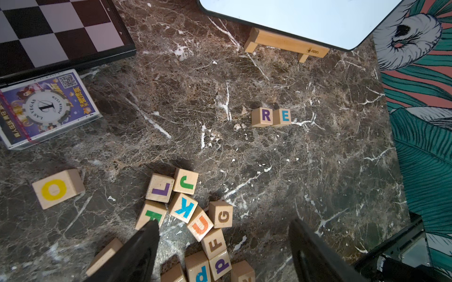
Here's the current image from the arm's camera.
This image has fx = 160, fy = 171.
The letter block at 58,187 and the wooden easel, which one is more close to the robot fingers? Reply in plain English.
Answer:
The letter block is the nearer one.
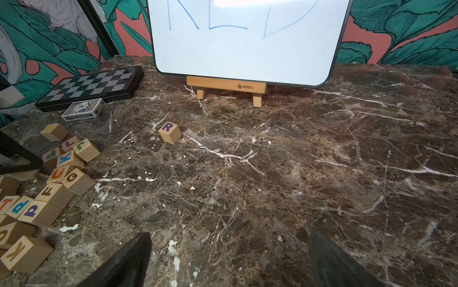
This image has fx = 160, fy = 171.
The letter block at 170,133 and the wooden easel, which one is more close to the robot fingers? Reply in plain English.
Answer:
The letter block is the nearer one.
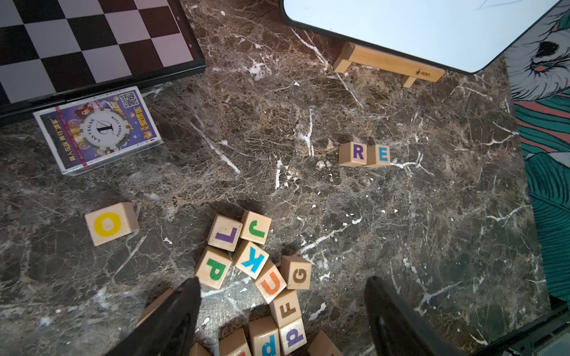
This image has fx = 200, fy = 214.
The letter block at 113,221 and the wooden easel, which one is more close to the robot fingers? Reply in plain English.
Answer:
The letter block is the nearer one.
